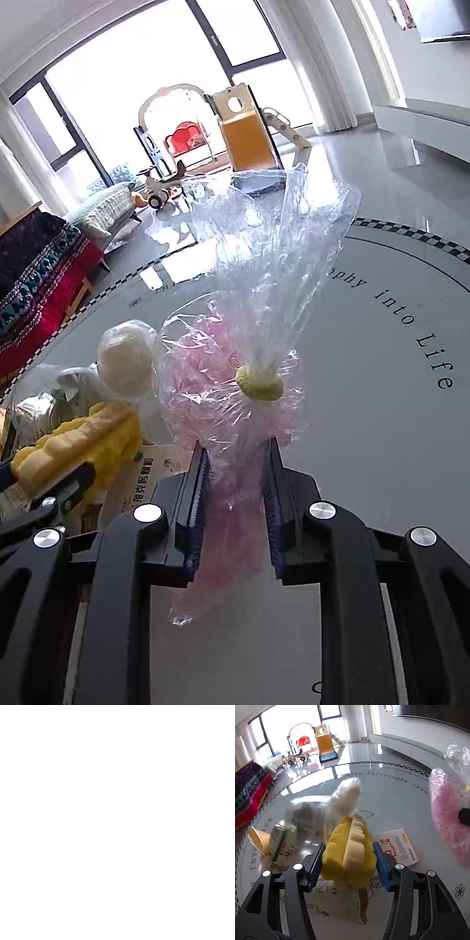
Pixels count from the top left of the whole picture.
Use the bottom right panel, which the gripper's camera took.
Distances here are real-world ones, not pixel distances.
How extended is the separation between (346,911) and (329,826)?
4.62 inches

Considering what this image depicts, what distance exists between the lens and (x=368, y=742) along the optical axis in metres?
2.650

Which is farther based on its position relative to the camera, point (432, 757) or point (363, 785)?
point (432, 757)

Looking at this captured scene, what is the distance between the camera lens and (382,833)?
224 millimetres

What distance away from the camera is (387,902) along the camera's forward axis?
13.8 cm

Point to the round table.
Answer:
[442,869]

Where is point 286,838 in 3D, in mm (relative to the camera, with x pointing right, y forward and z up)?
(-100, 147, -25)

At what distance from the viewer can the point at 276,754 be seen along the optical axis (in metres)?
2.401

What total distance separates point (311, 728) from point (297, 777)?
5.777 ft

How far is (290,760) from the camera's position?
2119mm

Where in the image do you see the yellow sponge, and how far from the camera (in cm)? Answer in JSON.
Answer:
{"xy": [349, 849], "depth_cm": 9.8}

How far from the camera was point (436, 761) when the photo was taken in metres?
0.740

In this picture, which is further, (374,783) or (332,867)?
(374,783)

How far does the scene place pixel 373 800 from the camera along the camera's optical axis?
29.4 centimetres

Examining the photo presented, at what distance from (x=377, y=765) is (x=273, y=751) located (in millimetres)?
3713

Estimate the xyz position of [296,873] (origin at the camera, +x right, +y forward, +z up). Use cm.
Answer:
(-4.1, 6.8, -3.7)

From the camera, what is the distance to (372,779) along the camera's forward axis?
14.29 inches

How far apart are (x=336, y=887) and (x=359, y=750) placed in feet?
8.513

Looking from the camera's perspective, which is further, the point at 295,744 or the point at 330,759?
the point at 295,744
